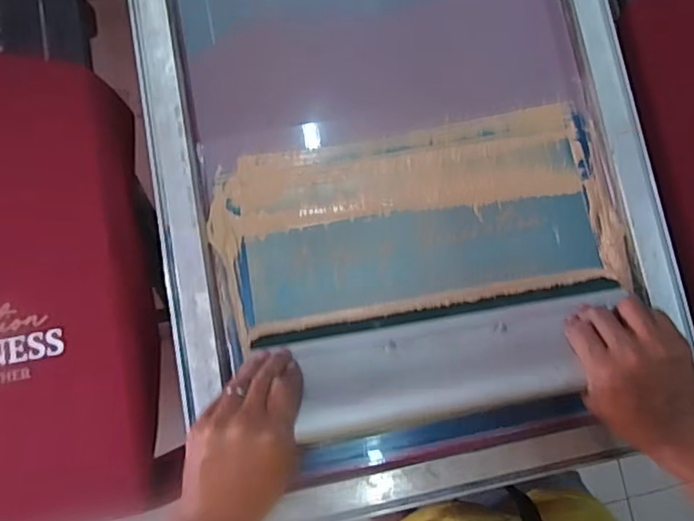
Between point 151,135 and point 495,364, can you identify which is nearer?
point 495,364

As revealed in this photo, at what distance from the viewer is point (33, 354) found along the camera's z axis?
0.552 m

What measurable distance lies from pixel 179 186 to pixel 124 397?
20.2 centimetres

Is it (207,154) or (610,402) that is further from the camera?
(207,154)

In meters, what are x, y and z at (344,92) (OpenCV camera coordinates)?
(0.003, -0.171, 0.569)

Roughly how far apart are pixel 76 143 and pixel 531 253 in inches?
17.77

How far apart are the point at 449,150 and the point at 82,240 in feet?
1.189

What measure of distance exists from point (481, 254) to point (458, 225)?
0.121 ft

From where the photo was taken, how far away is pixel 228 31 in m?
0.587

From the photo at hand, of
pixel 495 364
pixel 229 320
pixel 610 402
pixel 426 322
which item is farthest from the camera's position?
pixel 229 320

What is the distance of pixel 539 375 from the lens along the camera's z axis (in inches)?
16.65

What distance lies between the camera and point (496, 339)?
1.502 feet

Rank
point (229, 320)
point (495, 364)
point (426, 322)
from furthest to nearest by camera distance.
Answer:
point (229, 320), point (426, 322), point (495, 364)

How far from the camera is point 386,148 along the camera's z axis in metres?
0.553

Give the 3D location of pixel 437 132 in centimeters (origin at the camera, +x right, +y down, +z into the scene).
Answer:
(9.5, -12.9, 54.8)

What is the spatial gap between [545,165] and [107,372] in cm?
46.0

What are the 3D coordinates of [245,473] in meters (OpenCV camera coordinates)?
(-0.066, 0.149, 0.406)

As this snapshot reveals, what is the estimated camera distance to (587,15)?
52.0 centimetres

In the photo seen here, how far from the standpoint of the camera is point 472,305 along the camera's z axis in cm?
51.1

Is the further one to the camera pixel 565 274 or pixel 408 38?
pixel 408 38

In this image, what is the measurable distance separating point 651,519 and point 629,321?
41.41 inches

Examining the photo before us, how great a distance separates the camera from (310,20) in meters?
0.580

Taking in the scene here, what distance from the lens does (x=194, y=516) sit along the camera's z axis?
0.410 m
